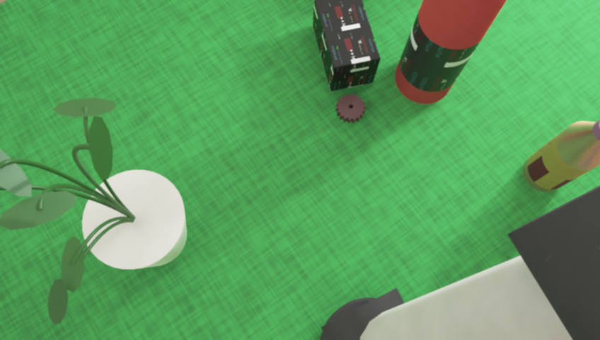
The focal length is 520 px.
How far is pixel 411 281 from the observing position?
700mm

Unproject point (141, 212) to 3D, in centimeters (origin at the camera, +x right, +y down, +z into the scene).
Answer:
(-18.8, 5.0, 61.4)

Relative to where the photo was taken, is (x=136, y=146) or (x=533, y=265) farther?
(x=136, y=146)

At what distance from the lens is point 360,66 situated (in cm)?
73.2

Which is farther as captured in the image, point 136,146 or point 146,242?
point 136,146

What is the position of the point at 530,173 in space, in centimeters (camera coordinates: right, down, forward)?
(32.6, 0.5, 73.1)

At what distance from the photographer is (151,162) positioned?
74.7cm

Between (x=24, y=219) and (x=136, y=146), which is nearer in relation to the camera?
(x=24, y=219)

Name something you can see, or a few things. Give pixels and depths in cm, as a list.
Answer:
- box [345, 42]: 73.1 cm
- gear [350, 108]: 76.4 cm

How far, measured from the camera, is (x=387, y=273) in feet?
2.307

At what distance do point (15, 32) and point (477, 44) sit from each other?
0.690 meters

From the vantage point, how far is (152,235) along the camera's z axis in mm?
605

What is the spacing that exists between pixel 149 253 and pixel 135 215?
50mm

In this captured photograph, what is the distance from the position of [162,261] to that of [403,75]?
42.2 cm

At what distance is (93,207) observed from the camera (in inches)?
24.19

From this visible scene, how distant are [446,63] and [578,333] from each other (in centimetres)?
50.0

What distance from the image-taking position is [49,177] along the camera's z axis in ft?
2.420

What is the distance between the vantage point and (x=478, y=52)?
81.3cm
